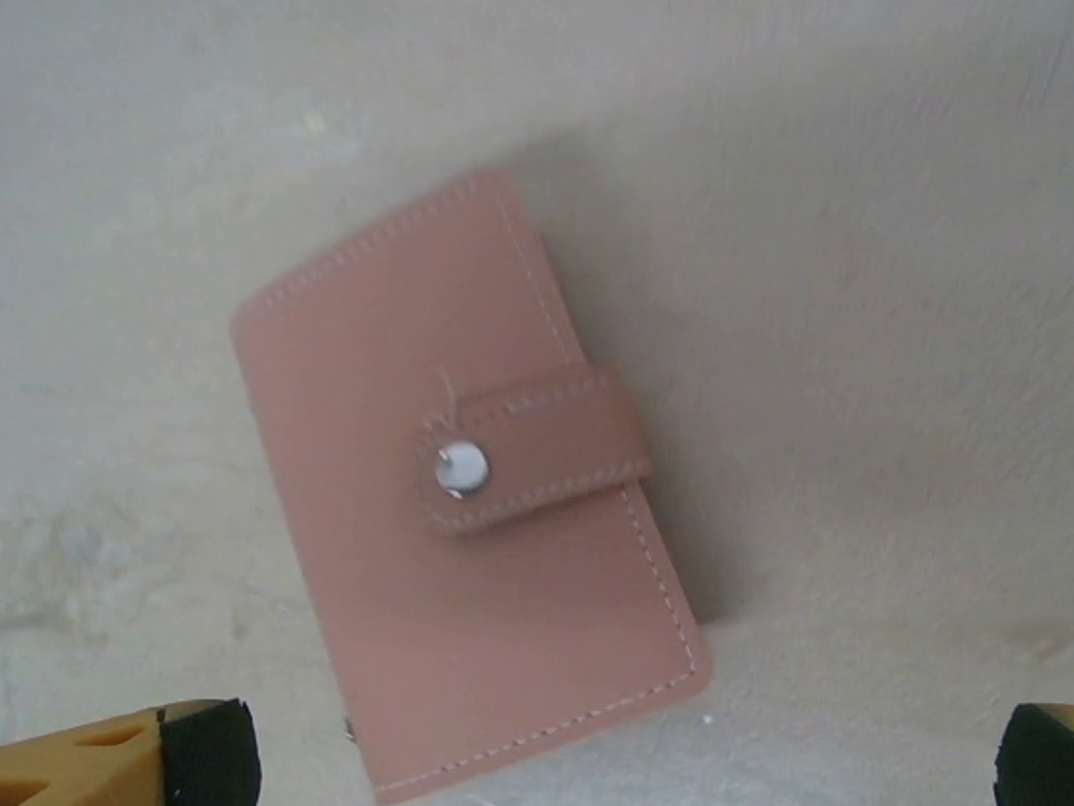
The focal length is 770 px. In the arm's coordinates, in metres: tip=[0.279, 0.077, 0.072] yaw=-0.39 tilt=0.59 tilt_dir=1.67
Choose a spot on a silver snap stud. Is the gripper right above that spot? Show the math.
Silver snap stud: at (459, 461)
Going straight down, the gripper lands at: (696, 664)
Gap right in the image ~ -0.041 m
Gap up in the image ~ 0.036 m
Image right, in the arm's axes = (cos(yaw), sin(yaw)) = (cos(-0.39), sin(-0.39)) = (0.925, -0.380)
Image up, in the arm's axes = (-sin(yaw), cos(yaw)) = (0.380, 0.925)
Move = gap right * image right + gap up * image up = -0.041 * (0.925, -0.380) + 0.036 * (0.380, 0.925) = (-0.024, 0.049) m
Goal = tip + move = (0.279, 0.077) + (-0.024, 0.049) = (0.255, 0.126) m
Distance to move = sqrt((-0.024)**2 + 0.049**2) = 0.055 m
Lined up (within 0.02 m)? 0.055 >= 0.02, so no
